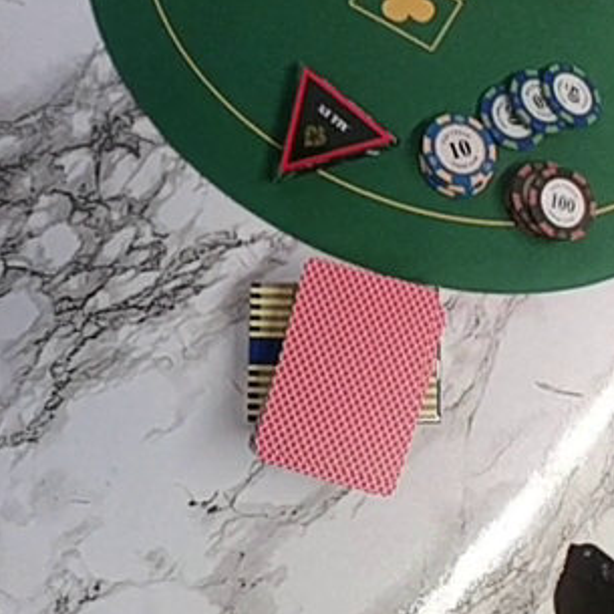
Find the true width of the cards. Answer in centimeters. Answer: 7 centimeters
